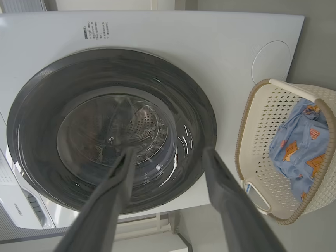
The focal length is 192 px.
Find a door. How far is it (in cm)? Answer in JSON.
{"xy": [44, 99], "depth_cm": 33.8}
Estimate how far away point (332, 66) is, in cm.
37.1
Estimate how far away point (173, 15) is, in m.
0.346
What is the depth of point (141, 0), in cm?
101.7
